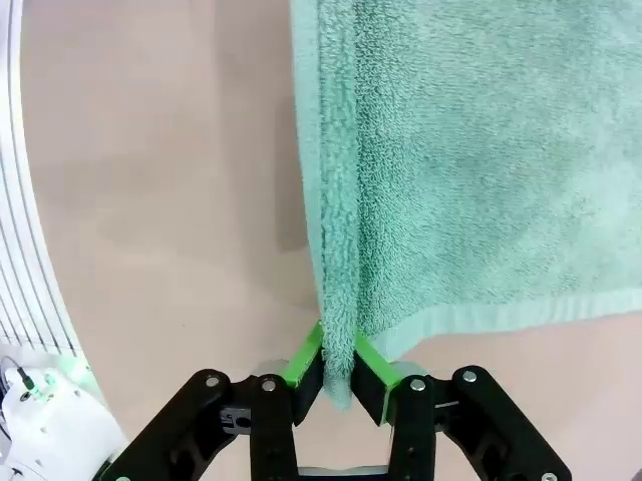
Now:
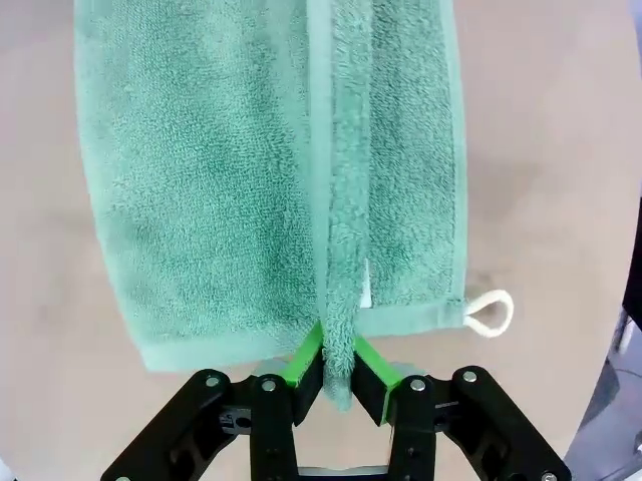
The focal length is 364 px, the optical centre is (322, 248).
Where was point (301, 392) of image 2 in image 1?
on the gripper
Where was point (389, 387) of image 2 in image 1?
on the gripper
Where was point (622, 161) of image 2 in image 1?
out of view
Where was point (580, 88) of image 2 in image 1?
out of view
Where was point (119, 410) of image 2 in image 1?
hidden
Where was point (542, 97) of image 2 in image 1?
out of view
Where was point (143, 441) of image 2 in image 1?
on the gripper
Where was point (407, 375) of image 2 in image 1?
on the gripper
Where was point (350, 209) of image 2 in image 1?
moved
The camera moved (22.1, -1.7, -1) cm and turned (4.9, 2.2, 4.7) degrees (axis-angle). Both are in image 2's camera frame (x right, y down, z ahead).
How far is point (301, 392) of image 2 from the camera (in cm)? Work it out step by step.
In image 1: it moves with the camera, so can't triangulate
Depth ≈ 11.1 cm
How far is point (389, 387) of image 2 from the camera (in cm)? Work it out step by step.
In image 1: it moves with the camera, so can't triangulate
Depth ≈ 10.7 cm
